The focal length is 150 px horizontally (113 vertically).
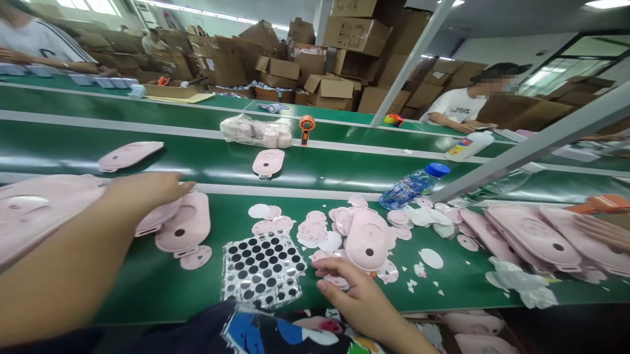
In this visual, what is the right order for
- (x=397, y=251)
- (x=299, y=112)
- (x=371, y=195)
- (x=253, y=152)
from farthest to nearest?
(x=299, y=112) > (x=253, y=152) > (x=371, y=195) > (x=397, y=251)

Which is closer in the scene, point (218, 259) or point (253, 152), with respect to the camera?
point (218, 259)

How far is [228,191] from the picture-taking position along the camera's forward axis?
442 mm

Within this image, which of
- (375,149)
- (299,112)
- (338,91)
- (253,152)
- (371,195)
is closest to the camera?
(371,195)

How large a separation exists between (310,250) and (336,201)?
17.8cm

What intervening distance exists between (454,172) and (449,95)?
917 millimetres

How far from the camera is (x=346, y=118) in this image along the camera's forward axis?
117.6 centimetres

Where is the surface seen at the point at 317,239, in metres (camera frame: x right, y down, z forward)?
(0.005, 0.190, 0.357)

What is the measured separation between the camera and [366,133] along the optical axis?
1.927m

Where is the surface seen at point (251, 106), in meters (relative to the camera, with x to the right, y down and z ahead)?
(-0.414, -0.614, 1.006)

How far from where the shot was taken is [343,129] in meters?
2.015

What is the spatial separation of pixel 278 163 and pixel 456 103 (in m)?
1.683

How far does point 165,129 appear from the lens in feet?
1.913

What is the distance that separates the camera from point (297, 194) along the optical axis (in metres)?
0.456

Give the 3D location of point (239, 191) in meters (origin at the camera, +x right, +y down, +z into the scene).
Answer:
(-0.219, 0.053, 0.450)

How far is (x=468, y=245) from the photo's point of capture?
0.417m

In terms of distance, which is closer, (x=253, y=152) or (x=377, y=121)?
(x=253, y=152)

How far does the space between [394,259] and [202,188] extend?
0.551 metres

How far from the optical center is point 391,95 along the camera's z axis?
821 millimetres

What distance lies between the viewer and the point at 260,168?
49.6cm

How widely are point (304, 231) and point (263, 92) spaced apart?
2.265 meters

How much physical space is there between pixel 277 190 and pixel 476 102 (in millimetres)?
1859

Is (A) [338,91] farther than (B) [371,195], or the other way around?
(A) [338,91]
